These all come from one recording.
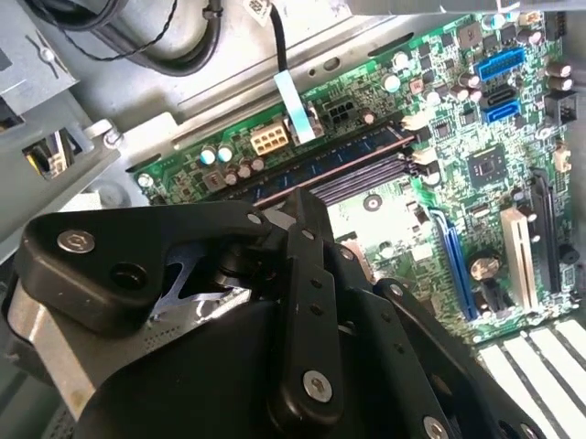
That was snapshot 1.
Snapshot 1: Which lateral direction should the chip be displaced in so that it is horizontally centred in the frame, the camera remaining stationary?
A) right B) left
B)
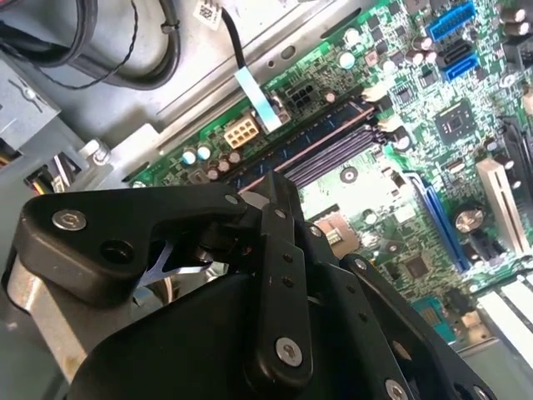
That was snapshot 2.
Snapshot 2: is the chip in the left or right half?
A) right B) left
A)
